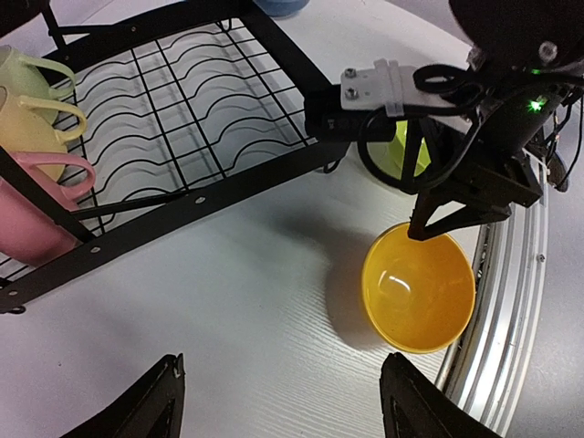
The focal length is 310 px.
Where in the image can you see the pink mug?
[36, 214]

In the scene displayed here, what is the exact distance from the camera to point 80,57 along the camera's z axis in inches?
12.17

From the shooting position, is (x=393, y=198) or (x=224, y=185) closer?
(x=224, y=185)

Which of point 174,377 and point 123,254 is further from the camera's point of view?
point 123,254

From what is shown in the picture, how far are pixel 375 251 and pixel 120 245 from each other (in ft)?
0.683

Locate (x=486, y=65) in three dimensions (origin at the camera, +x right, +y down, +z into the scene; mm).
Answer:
(98, -72, 116)

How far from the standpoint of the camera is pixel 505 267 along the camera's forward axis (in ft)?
0.978

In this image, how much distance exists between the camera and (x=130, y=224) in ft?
0.700

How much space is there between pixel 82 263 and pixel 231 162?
0.560ft

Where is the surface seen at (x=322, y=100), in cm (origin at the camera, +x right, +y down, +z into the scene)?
(2.1, -6.2, 16.3)

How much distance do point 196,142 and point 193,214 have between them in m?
0.092

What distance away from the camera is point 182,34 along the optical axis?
369mm

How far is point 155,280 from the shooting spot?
0.871 ft

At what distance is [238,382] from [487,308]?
0.883 ft

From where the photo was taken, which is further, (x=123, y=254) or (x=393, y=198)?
(x=393, y=198)

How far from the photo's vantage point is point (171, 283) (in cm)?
26.6

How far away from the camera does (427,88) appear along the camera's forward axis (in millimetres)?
137

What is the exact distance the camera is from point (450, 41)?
474mm
